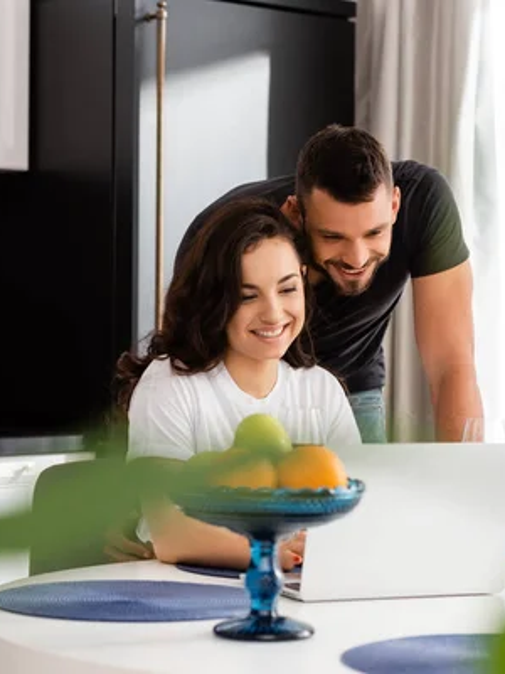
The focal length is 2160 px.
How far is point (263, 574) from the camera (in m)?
2.77
